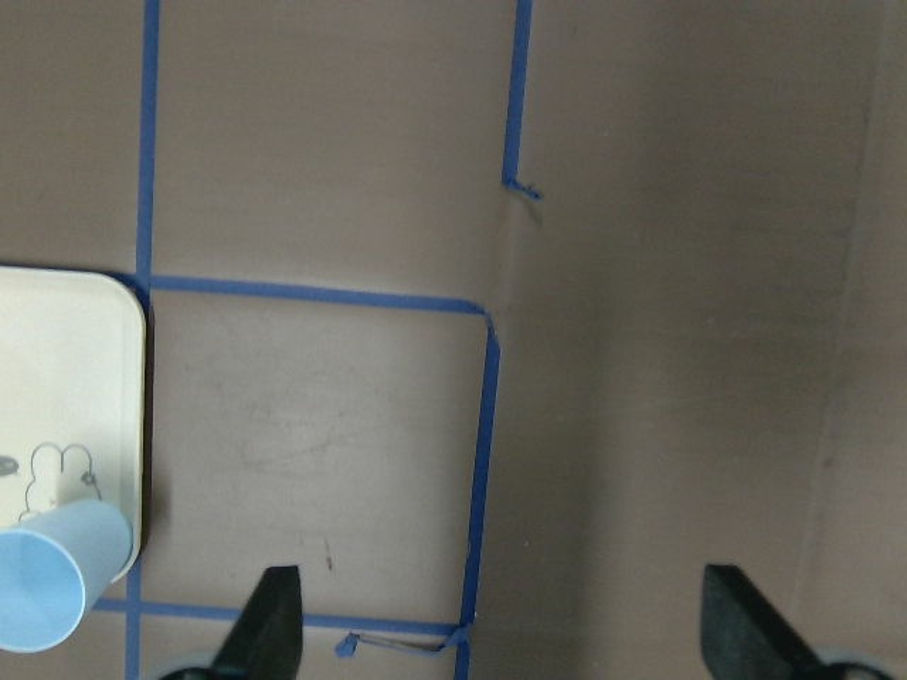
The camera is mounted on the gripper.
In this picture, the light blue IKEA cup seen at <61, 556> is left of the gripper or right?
To line up with the light blue IKEA cup seen at <61, 556>, the gripper must shift left.

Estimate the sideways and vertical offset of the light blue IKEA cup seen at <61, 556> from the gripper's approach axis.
In the gripper frame, pointing the fingers straight at the light blue IKEA cup seen at <61, 556> calls for a shift of 27.5cm to the left and 11.2cm down.

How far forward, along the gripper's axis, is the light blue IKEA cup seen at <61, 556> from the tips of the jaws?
In the gripper's forward direction, the gap from the tips to the light blue IKEA cup seen at <61, 556> measures 26.3cm.

